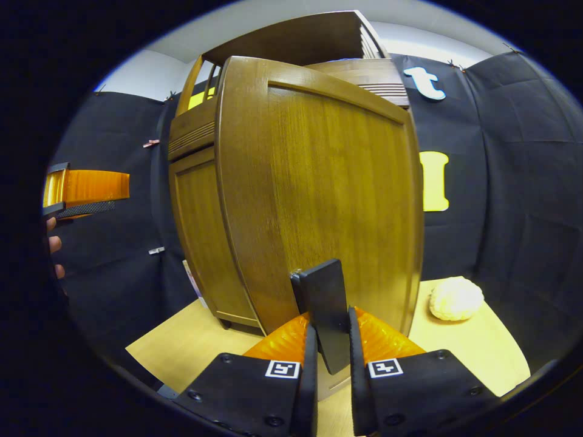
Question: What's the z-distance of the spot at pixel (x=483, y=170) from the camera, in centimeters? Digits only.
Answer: 61.7

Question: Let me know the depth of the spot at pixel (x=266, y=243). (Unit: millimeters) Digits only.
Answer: 131

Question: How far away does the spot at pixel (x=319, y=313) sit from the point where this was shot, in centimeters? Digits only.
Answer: 11.7

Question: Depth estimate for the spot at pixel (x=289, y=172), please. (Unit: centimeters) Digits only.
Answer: 14.4

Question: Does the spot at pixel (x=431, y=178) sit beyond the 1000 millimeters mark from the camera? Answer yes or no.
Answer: no

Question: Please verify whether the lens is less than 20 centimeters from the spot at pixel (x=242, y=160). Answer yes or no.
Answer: yes

